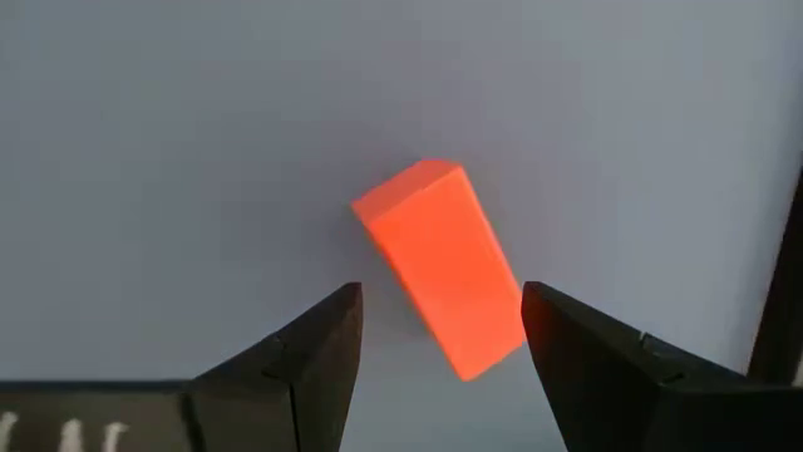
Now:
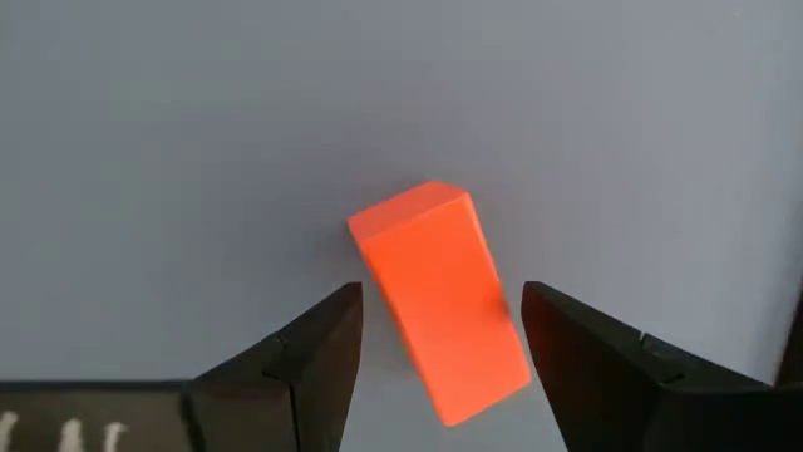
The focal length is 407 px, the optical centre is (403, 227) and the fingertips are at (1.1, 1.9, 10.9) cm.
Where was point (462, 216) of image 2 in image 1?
[458, 190]
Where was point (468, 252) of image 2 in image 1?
[469, 226]
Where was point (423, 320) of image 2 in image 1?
[432, 290]
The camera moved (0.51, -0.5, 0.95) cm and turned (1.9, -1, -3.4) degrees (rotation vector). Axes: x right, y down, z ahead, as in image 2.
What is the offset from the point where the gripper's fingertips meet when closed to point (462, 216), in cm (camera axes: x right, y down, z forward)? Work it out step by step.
In image 1: (458, 190)
Lens distortion: small
Without the rotation = (458, 190) rotated by (-1.9, 1, 3.4) degrees = (467, 207)
Parallax in y = 207 − 216 = -9 px, too small to triangulate
Estimated depth ≈ 9.8 cm
Right of the camera = (x − centre x) × depth ÷ focal length = (462 − 403) × 9.8 ÷ 407 = 1.4 cm
Down from the camera = (y − centre y) × depth ÷ focal length = (216 − 227) × 9.8 ÷ 407 = -0.3 cm
Offset = (right, down, depth) − fingertips = (1.4, -0.3, 9.8) − (1.1, 1.9, 10.9) = (0.3, -2.2, -1.1) cm
Would closing now pinch that exact spot? no
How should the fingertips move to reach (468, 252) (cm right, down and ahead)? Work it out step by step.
In image 1: (469, 226)
Lens distortion: small
Without the rotation = (469, 226) rotated by (-1.9, 1, 3.4) degrees = (476, 244)
Parallax in x = 476 − 468 = 8 px, too small to triangulate
Estimated depth ≈ 10.1 cm
Right of the camera = (x − centre x) × depth ÷ focal length = (468 − 403) × 10.1 ÷ 407 = 1.6 cm
Down from the camera = (y − centre y) × depth ÷ focal length = (252 − 227) × 10.1 ÷ 407 = 0.6 cm
Offset = (right, down, depth) − fingertips = (1.6, 0.6, 10.1) − (1.1, 1.9, 10.9) = (0.5, -1.3, -0.8) cm
Would closing now pinch that exact spot? maybe
